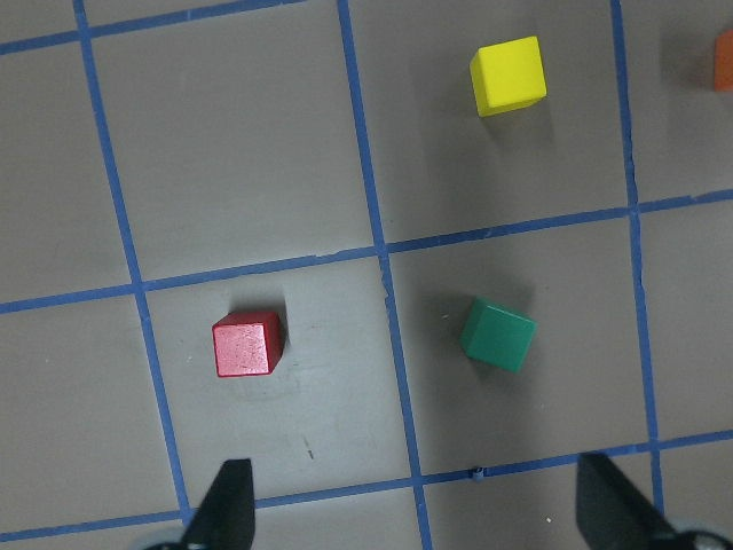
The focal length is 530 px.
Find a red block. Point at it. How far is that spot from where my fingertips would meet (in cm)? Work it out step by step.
Where the fingertips would meet: at (410, 467), depth: about 16.0 cm
Red block: at (247, 343), depth: about 46.5 cm
Ahead = object depth - fingertip depth = 46.5 - 16.0 = 30.5 cm
Right of the fingertips: about -12.0 cm
Down from the fingertips: about 0.2 cm
Straight-line distance = sqrt(ahead^2 + right^2 + down^2) = sqrt(30.5^2 + (-12.0)^2 + 0.2^2) = 32.8 cm
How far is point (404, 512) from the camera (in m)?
0.54
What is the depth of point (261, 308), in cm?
51.6
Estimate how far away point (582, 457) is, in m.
0.14
